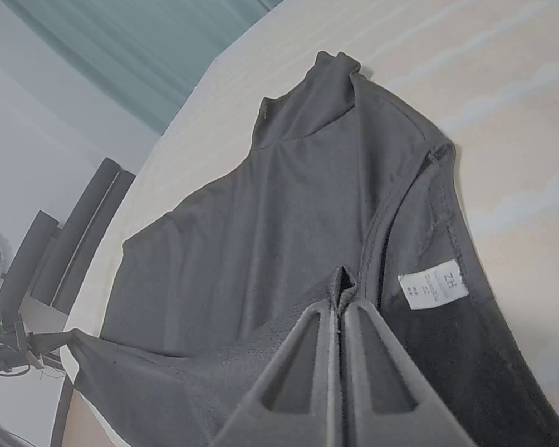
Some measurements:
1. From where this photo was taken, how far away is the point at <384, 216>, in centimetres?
That's 17.4 cm.
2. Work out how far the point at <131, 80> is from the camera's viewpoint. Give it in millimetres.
The camera is 2044 mm from the point at <131, 80>.
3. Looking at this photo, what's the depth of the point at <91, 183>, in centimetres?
Close to 205.5 cm.
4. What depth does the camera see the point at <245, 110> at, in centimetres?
That's 49.3 cm.
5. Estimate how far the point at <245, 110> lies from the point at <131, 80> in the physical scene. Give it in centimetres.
I'd say 213.3 cm.
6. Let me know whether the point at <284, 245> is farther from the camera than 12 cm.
yes
